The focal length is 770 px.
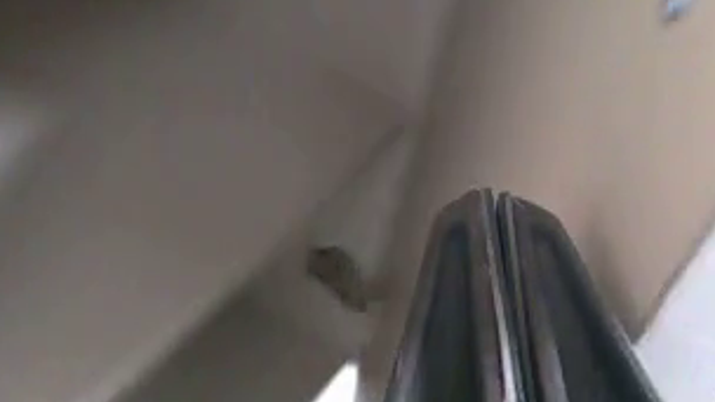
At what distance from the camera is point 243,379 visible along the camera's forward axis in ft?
2.258

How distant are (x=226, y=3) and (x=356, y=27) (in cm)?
10.6

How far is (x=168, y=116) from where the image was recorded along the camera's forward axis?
1.636 feet

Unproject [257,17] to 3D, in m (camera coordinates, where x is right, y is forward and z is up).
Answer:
(-0.069, 0.563, 0.129)

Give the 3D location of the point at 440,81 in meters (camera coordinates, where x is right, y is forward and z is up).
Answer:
(0.053, 0.487, 0.075)

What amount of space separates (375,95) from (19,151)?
0.224m

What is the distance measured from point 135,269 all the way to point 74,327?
0.046 m

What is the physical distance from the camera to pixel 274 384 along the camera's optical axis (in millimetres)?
696

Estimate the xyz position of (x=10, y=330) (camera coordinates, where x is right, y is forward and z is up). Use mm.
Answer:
(-157, 363, -60)

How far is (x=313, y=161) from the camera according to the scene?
0.497 metres

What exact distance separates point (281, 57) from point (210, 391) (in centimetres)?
29.7

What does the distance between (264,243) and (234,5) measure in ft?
0.694

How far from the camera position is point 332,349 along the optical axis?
695mm

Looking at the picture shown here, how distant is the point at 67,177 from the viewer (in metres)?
0.441

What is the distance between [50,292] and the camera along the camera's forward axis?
38.3cm

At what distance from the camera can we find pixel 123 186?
1.465 feet

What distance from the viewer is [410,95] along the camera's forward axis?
52.4cm

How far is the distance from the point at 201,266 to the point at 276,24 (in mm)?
215
